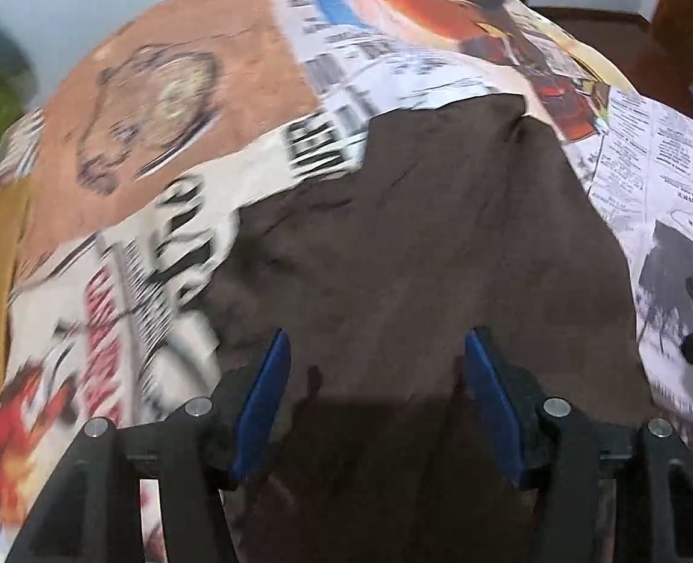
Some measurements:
Q1. what is distance of point (446, 475) to the camera
Give it in centimetres. Format: JSON
A1. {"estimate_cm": 14.6}

Q2. what is distance of point (551, 292) to the camera
Give it in centimetres. Format: JSON
A2. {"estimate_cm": 17.1}

Q3. what is distance of point (666, 344) to the camera
Give it in centimetres. Format: JSON
A3. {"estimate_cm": 16.4}

Q4. what is distance of point (333, 369) to the camera
Give it in centimetres. Format: JSON
A4. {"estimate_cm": 17.7}

